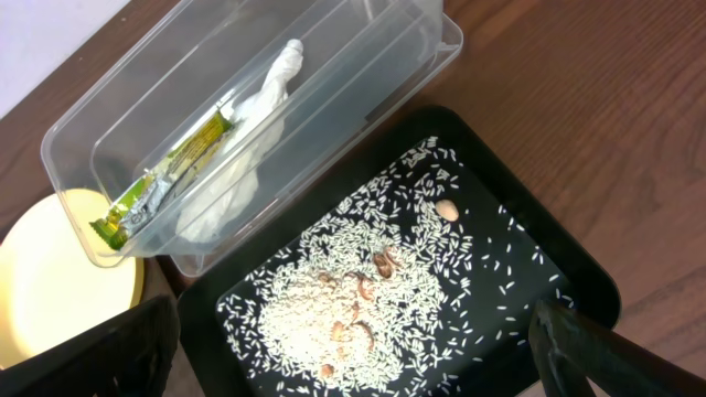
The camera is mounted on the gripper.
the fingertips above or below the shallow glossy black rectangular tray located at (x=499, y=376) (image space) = above
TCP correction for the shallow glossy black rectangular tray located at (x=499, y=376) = 0.102 meters to the right, then 0.143 meters down
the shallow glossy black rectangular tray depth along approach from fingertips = 0.100 meters
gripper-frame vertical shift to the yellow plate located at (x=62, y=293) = 0.166 meters down
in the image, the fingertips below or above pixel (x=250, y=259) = below
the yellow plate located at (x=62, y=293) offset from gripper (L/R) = 0.291 meters to the left
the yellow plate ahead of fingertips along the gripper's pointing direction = 0.210 meters
